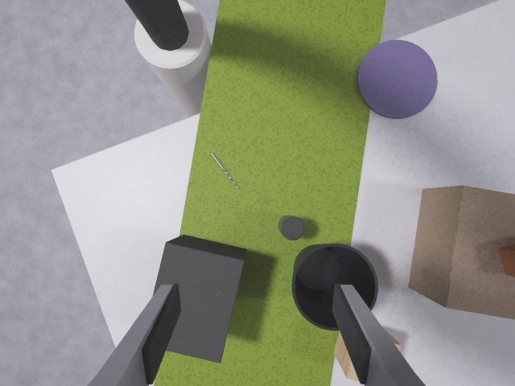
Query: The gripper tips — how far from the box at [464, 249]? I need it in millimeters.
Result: 271 mm
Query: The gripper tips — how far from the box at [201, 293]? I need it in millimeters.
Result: 179 mm
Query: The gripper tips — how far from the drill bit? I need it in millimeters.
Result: 247 mm
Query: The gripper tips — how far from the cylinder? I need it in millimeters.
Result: 193 mm
